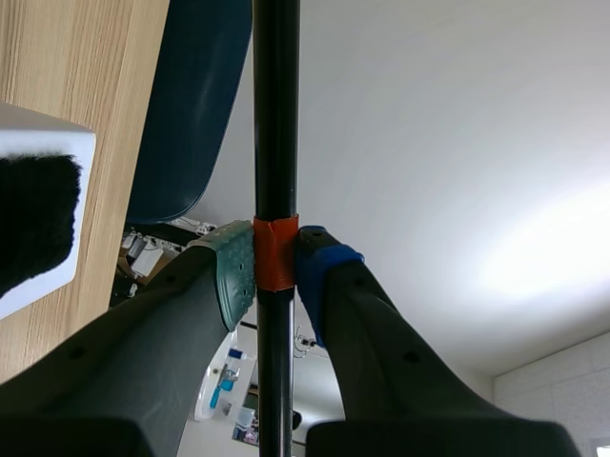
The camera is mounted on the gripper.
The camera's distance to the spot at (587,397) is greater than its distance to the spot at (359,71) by 58.1 cm.
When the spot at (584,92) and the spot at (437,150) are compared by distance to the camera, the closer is the spot at (584,92).
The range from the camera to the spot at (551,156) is 111.5 cm.
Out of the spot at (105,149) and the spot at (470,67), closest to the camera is the spot at (105,149).
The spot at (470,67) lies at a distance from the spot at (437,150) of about 28.9 cm.
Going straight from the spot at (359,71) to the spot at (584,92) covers 59.0 cm.
